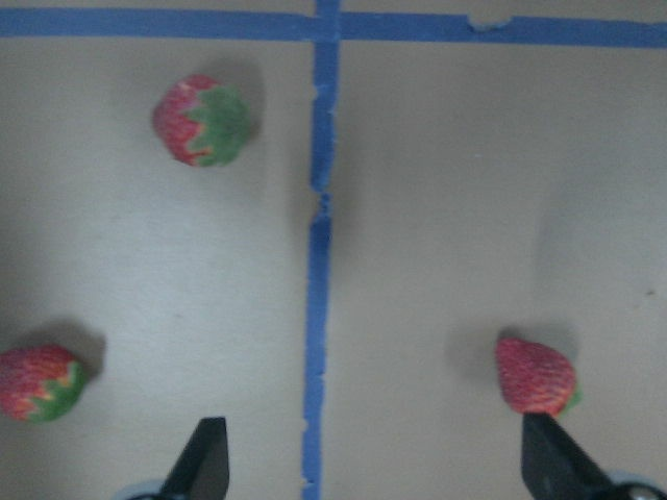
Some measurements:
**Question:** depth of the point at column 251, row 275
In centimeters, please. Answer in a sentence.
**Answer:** Relative to the camera, the point at column 251, row 275 sits at a depth of 20.7 cm.

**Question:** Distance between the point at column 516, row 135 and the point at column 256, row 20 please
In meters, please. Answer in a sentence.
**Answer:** distance from the point at column 516, row 135 to the point at column 256, row 20 is roughly 0.112 m

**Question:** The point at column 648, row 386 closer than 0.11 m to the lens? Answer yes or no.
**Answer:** no

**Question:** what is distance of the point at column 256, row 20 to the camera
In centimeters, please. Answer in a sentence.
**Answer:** The point at column 256, row 20 appears at a camera distance of 18.1 cm.

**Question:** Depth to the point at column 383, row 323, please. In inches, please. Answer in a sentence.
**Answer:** The depth of the point at column 383, row 323 is 8.5 in.

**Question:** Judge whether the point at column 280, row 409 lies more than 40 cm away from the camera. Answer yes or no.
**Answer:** no

